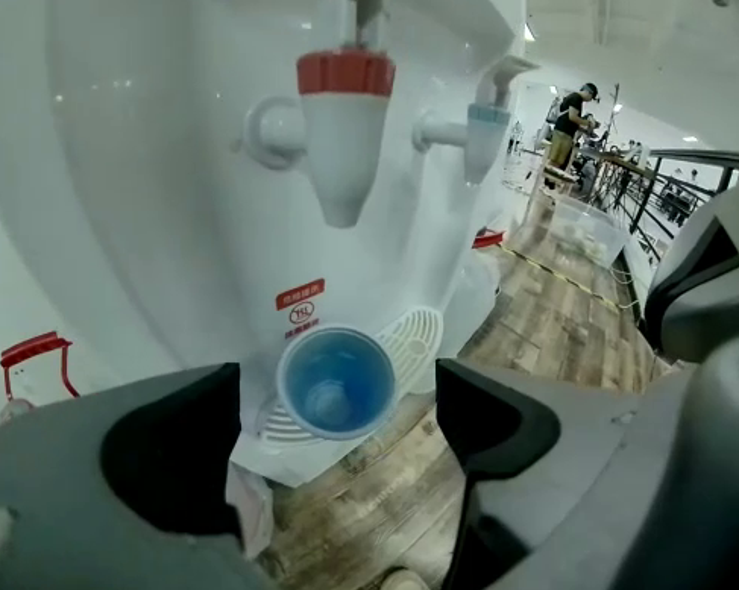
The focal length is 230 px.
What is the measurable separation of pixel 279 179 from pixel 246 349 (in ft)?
0.288

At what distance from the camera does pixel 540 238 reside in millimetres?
1523

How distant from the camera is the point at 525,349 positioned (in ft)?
2.767

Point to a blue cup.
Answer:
(337, 384)

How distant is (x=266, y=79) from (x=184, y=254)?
67mm

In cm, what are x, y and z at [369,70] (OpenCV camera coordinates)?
(0.1, -4.4, 3.2)

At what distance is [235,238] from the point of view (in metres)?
0.076

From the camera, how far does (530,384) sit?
3.09 inches

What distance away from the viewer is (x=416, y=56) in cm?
7.7

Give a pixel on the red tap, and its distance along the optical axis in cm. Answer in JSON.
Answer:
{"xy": [340, 122], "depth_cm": 4.0}

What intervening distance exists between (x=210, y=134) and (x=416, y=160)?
0.120m

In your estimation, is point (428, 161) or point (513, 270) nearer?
point (428, 161)

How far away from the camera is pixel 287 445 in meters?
0.166

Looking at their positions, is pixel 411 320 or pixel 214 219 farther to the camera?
pixel 411 320

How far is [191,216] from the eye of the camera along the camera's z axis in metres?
0.060

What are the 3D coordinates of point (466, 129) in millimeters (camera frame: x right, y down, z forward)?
(60, -92, 108)

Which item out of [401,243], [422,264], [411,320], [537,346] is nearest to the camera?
[401,243]

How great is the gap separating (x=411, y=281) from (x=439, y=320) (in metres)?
0.086

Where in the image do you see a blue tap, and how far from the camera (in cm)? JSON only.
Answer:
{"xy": [486, 122], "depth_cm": 9.8}

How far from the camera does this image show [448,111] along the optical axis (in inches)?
4.75
